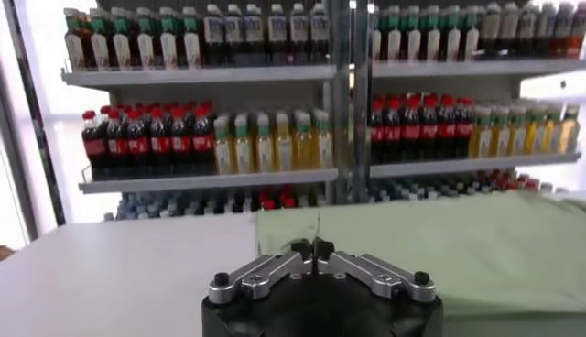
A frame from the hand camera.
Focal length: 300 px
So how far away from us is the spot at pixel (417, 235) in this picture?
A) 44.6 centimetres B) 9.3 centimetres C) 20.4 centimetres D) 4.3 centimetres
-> A) 44.6 centimetres
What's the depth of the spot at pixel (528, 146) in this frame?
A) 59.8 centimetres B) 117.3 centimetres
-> B) 117.3 centimetres
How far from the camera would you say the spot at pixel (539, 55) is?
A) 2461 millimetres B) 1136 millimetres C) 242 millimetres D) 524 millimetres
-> B) 1136 millimetres
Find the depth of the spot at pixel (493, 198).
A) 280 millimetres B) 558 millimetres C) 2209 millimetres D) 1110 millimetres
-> B) 558 millimetres
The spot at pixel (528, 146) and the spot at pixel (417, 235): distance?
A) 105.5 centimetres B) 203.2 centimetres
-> A) 105.5 centimetres
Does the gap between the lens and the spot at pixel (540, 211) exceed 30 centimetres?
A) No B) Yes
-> B) Yes
